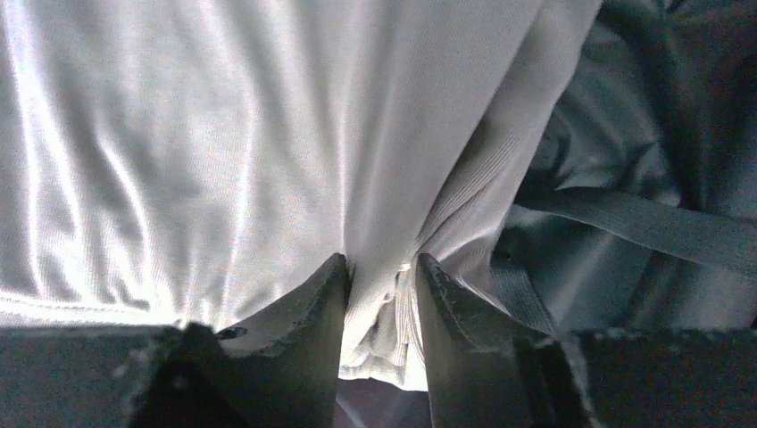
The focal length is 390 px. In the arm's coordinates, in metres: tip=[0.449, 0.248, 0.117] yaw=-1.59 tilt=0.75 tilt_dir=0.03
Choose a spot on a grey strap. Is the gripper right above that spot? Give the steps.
Grey strap: at (643, 227)
Going straight down, the gripper lands at: (379, 260)
Gap right in the picture: about 0.128 m
Gap up in the picture: about 0.003 m
Picture right, in the arm's axes = (cos(yaw), sin(yaw)) = (cos(-1.59), sin(-1.59)) = (-0.019, -1.000)
Picture up, in the arm's axes = (-sin(yaw), cos(yaw)) = (1.000, -0.019)
Move = gap right * picture right + gap up * picture up = 0.128 * (-0.019, -1.000) + 0.003 * (1.000, -0.019) = (0.001, -0.128) m
New position = tip + move = (0.449, 0.248) + (0.001, -0.128) = (0.450, 0.120) m
Length of the move = sqrt(0.001^2 + (-0.128)^2) = 0.128 m
Lined up (within 0.02 m)? 0.128 >= 0.02, so no
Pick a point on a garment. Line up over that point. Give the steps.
Garment: at (223, 134)
Going straight down, the gripper lands at: (379, 260)
Gap right in the picture: about -0.063 m
Gap up in the picture: about 0.050 m
Picture right, in the arm's axes = (cos(yaw), sin(yaw)) = (cos(-1.59), sin(-1.59)) = (-0.019, -1.000)
Picture up, in the arm's axes = (-sin(yaw), cos(yaw)) = (1.000, -0.019)
Move = gap right * picture right + gap up * picture up = -0.063 * (-0.019, -1.000) + 0.050 * (1.000, -0.019) = (0.051, 0.062) m
New position = tip + move = (0.449, 0.248) + (0.051, 0.062) = (0.500, 0.310) m
Length of the move = sqrt(0.051^2 + 0.062^2) = 0.080 m
Lined up before the move (within 0.02 m)? 0.080 >= 0.02, so no
